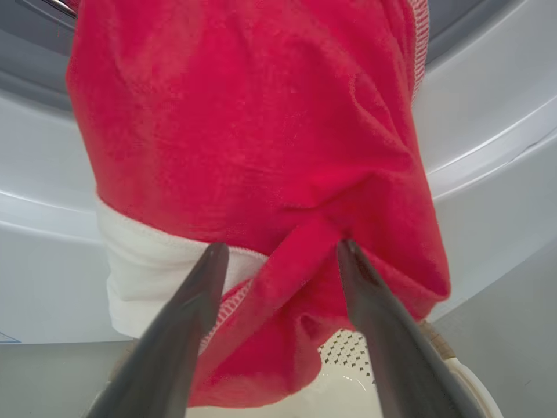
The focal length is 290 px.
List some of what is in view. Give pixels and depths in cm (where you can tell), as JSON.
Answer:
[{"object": "clothes", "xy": [259, 144]}, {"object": "cream basket", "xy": [352, 360], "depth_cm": 31.5}]

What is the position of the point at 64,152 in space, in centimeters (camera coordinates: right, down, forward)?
(-11.0, -2.9, 14.2)

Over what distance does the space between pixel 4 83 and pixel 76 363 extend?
0.330 metres

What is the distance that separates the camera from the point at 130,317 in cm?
14.0

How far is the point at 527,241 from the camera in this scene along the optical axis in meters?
0.221

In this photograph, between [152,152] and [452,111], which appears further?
[452,111]

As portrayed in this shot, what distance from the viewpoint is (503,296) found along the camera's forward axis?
1.394 feet

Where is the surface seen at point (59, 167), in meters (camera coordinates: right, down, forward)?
(-0.117, -0.022, 0.148)

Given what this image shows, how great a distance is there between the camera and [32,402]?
29.0 centimetres

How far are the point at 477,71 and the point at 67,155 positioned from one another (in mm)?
208

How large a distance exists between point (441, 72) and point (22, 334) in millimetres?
436

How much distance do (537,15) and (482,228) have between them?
13.7 cm

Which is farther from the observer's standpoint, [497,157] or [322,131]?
[497,157]

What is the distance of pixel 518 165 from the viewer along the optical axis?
0.152m

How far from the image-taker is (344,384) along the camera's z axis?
1.051ft

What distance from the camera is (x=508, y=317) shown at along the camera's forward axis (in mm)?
402

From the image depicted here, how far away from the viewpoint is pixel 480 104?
13.8 cm

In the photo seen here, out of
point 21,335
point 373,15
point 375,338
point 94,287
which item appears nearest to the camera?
point 375,338
